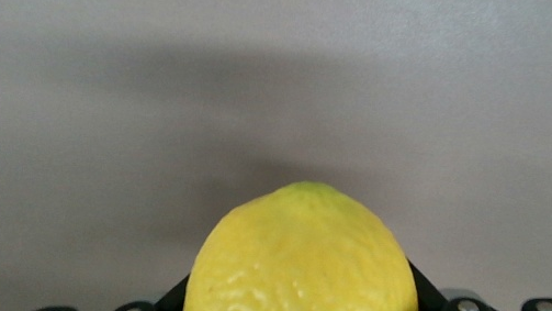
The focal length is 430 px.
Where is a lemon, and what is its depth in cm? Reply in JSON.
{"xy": [302, 279], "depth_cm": 11.4}
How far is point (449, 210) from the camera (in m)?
0.275
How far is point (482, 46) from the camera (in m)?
0.259
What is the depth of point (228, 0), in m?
0.256
